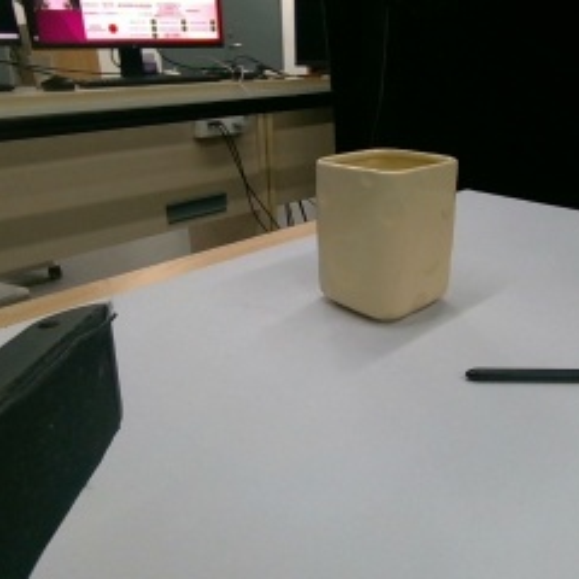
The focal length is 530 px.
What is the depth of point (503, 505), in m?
0.22
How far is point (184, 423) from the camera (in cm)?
27.9
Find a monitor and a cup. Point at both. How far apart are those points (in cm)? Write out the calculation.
Monitor: at (131, 27), depth: about 169.2 cm
Cup: at (387, 186), depth: about 33.3 cm
Offset across the image: about 101.5 cm
Depth offset = 169.2 - 33.3 = 135.9 cm
Distance = sqrt(offset across the image^2 + depth offset^2) = sqrt(101.5^2 + 135.9^2) = 169.6 cm
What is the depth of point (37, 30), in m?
1.56
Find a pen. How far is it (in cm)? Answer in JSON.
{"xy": [478, 375], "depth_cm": 30.7}
